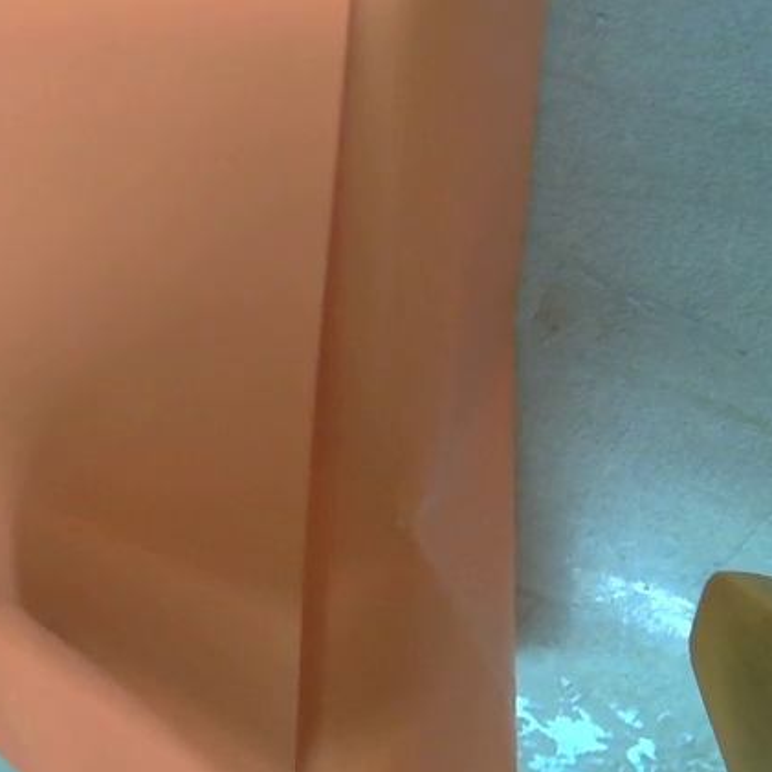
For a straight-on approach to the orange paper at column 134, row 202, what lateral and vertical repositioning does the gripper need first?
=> Left: 1.4in and up: 1.5in
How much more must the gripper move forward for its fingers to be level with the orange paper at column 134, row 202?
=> Approximately 2.3in
